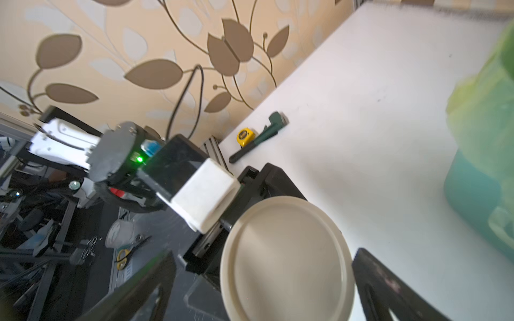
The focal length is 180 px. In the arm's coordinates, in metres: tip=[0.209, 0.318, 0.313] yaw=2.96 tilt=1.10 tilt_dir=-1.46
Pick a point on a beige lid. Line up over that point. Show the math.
Beige lid: pixel (286, 274)
Spot straight below the gripper: (280, 262)
Gap right in the image: about 0.002 m
Gap up in the image: about -0.006 m
Image right, in the arm's axes = (cos(yaw), sin(yaw)) = (cos(2.96), sin(2.96)) = (-0.984, 0.181)
Image up, in the arm's axes = (-sin(yaw), cos(yaw)) = (-0.181, -0.984)
Move = gap right * image right + gap up * image up = 0.002 * (-0.984, 0.181) + (-0.006) * (-0.181, -0.984) = (-0.001, 0.006) m
Target = tip + move = (0.209, 0.318) + (-0.001, 0.006) = (0.208, 0.324) m
Length of the move = sqrt((-0.001)^2 + 0.006^2) = 0.006 m
Lined up before moving (within 0.02 m)? 0.006 < 0.02, so yes
